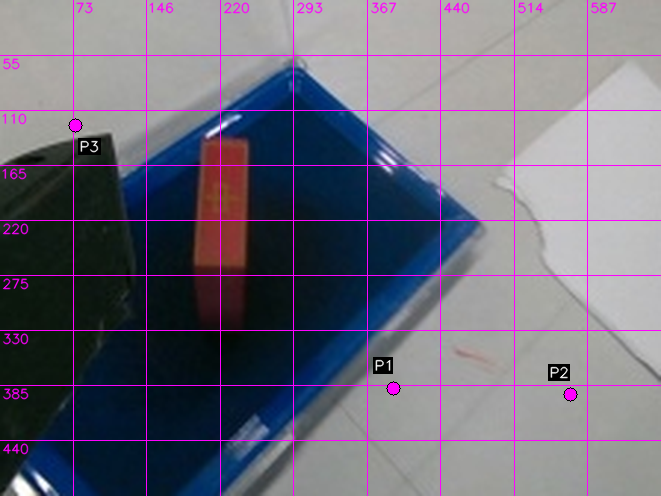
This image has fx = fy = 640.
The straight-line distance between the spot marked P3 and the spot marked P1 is 12.9 cm.
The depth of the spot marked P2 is 19.2 cm.
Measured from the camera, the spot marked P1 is 18.6 cm away.
